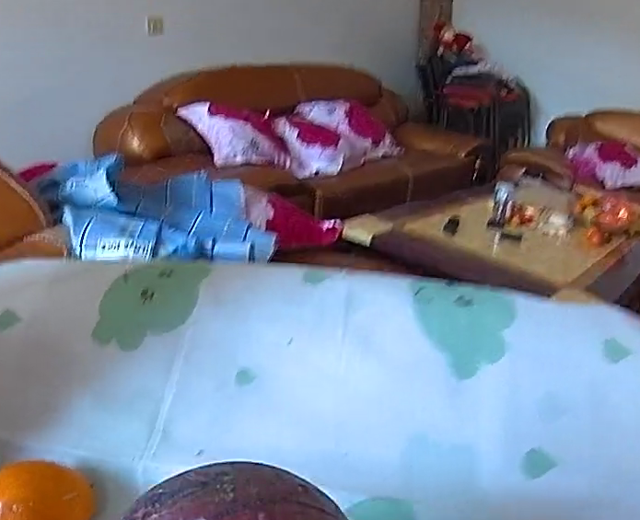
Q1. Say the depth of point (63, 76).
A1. 227.7 cm.

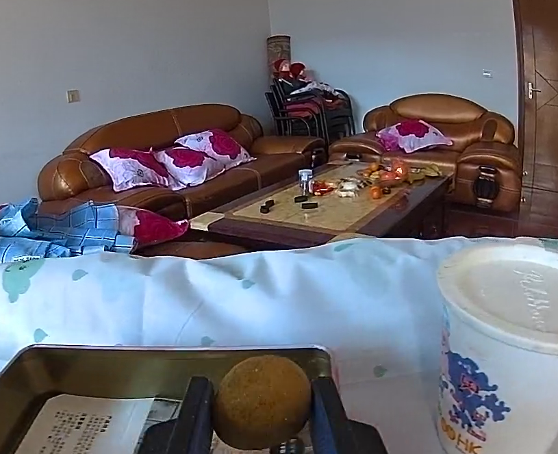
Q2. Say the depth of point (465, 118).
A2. 334.8 cm.

